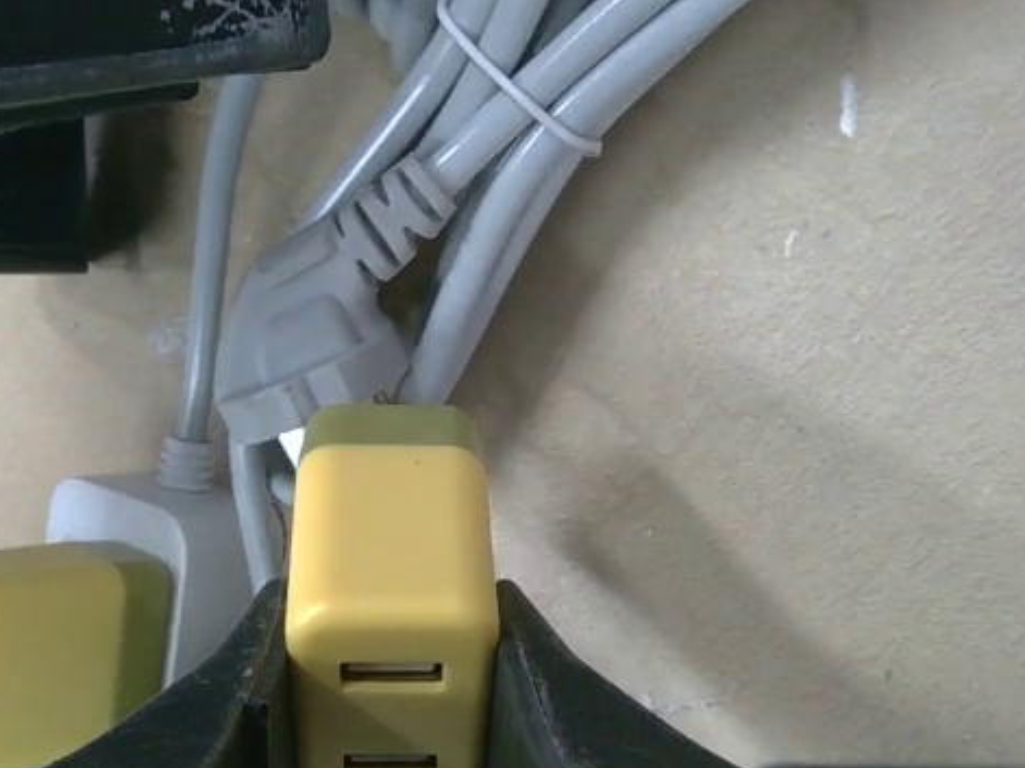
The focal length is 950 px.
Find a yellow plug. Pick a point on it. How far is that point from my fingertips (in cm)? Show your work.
Where the fingertips would meet: at (395, 597), depth ≈ 15.0 cm
Yellow plug: at (390, 581), depth ≈ 11.2 cm
Forward = object depth - fingertip depth = 11.2 - 15.0 = -3.8 cm
Right of the fingertips ≈ 0.0 cm
Down from the fingertips ≈ -0.6 cm
Distance = sqrt(forward^2 + right^2 + down^2) = sqrt((-3.8)^2 + 0.0^2 + (-0.6)^2) = 3.8 cm
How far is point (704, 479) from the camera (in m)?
0.171
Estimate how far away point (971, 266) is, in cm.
14.6
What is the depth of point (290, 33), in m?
0.128
